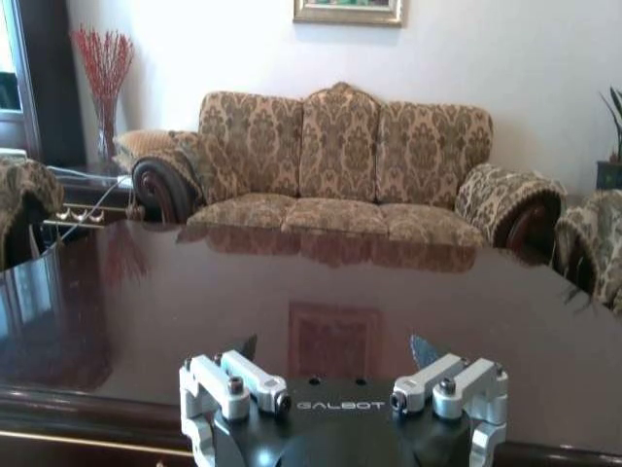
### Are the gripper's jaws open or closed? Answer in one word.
Open

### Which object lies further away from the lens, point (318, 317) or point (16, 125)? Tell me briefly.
Point (16, 125) lies farther out.

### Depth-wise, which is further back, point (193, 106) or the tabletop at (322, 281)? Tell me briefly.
Farther: point (193, 106)

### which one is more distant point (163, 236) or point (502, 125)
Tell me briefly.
Point (502, 125), I'd say.

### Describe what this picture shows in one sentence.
A robot gripper faces a glossy dark wooden table in a living room, with a patterned sofa against a pale wall behind it.

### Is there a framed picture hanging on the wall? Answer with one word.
Yes

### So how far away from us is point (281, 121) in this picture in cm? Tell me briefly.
Somewhere near 221 cm.

